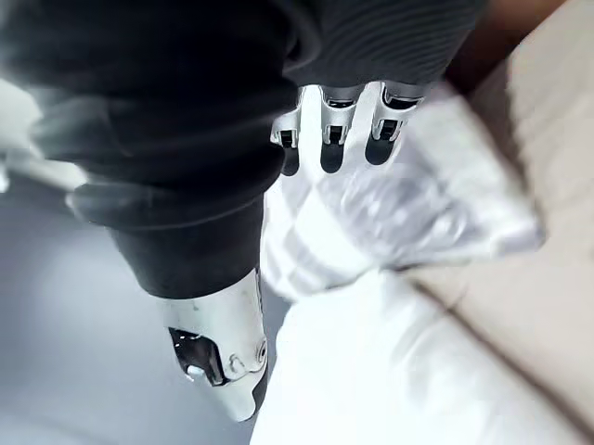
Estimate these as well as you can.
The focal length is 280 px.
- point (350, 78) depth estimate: 8 cm.
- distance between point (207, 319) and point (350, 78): 8 cm.
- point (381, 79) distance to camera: 8 cm.
